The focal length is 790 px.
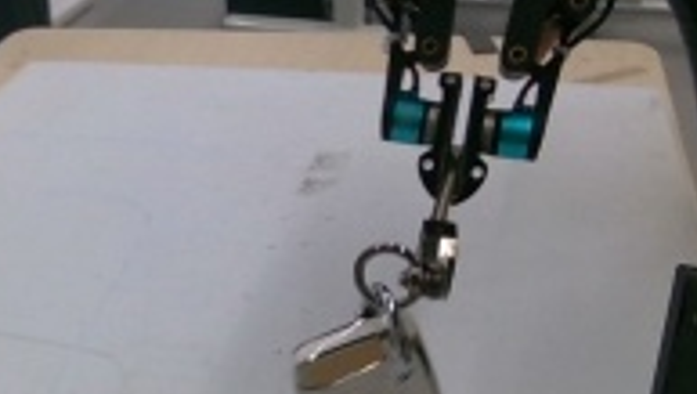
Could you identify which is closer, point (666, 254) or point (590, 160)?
point (666, 254)

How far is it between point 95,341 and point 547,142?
0.330m

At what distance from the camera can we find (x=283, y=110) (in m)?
0.600

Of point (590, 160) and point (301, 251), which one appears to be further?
point (590, 160)

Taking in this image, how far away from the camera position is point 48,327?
15.54 inches

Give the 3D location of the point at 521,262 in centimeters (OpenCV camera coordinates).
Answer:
(9.2, 3.6, 45.1)

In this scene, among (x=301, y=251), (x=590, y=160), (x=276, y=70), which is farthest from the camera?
(x=276, y=70)

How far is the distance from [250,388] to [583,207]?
23.8cm

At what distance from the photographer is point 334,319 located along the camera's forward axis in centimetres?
40.7

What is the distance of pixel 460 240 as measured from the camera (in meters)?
0.467

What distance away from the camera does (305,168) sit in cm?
53.1

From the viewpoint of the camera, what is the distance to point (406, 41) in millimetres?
264

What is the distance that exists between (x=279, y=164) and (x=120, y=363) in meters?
0.201

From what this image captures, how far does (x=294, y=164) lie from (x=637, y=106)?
248 mm

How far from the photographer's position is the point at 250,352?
38.5cm

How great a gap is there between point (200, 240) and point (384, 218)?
0.365 ft

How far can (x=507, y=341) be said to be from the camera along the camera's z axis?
399 millimetres

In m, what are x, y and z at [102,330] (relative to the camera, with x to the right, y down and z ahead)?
(-0.129, 0.070, 0.394)

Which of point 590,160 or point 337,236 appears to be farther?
point 590,160

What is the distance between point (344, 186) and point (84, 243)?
0.169 metres

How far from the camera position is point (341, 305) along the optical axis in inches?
16.41

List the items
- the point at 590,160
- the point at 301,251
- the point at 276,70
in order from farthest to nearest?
the point at 276,70 → the point at 590,160 → the point at 301,251

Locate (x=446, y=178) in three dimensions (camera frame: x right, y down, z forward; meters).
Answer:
(0.029, -0.005, 0.259)
